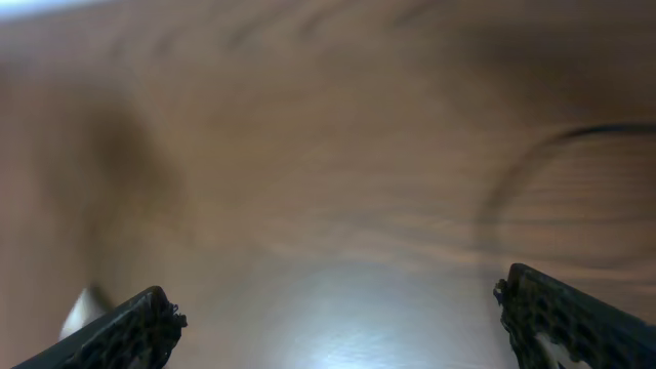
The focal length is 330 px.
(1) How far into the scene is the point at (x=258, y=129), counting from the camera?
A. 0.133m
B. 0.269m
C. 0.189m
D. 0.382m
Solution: D. 0.382m
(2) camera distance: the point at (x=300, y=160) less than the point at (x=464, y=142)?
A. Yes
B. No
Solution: B. No
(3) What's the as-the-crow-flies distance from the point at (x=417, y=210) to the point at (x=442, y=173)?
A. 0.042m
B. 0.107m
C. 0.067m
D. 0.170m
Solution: A. 0.042m
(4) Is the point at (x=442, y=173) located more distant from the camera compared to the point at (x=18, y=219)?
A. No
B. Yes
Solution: A. No
